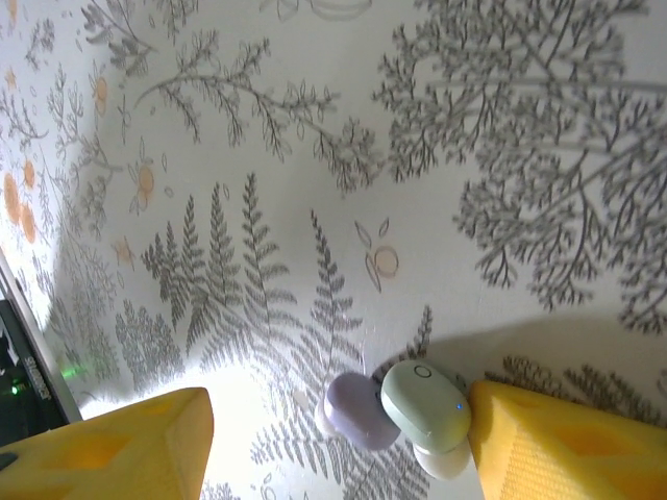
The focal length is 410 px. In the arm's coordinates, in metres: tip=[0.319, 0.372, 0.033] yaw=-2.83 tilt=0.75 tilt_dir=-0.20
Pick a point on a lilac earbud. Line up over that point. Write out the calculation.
Lilac earbud: at (359, 411)
Where the gripper would land: (370, 387)
Gap right in the image ~ -0.002 m
Gap up in the image ~ -0.007 m
Image right, in the arm's axes = (cos(yaw), sin(yaw)) = (cos(-2.83), sin(-2.83)) = (-0.952, -0.307)
Image up, in the arm's axes = (-sin(yaw), cos(yaw)) = (0.307, -0.952)
Move = gap right * image right + gap up * image up = -0.002 * (-0.952, -0.307) + (-0.007) * (0.307, -0.952) = (0.000, 0.007) m
New position = tip + move = (0.319, 0.372) + (0.000, 0.007) = (0.319, 0.379) m
Distance to move = sqrt(0.000**2 + 0.007**2) = 0.007 m
Lined up before moving (within 0.02 m)? 0.007 < 0.02, so yes
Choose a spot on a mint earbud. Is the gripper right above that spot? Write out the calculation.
Mint earbud: at (424, 403)
Where the gripper would land: (370, 387)
Gap right in the image ~ 0.016 m
Gap up in the image ~ 0.001 m
Image right, in the arm's axes = (cos(yaw), sin(yaw)) = (cos(-2.83), sin(-2.83)) = (-0.952, -0.307)
Image up, in the arm's axes = (-sin(yaw), cos(yaw)) = (0.307, -0.952)
Move = gap right * image right + gap up * image up = 0.016 * (-0.952, -0.307) + 0.001 * (0.307, -0.952) = (-0.015, -0.006) m
New position = tip + move = (0.319, 0.372) + (-0.015, -0.006) = (0.304, 0.366) m
Distance to move = sqrt((-0.015)**2 + (-0.006)**2) = 0.016 m
Lined up (within 0.02 m)? 0.016 < 0.02, so yes
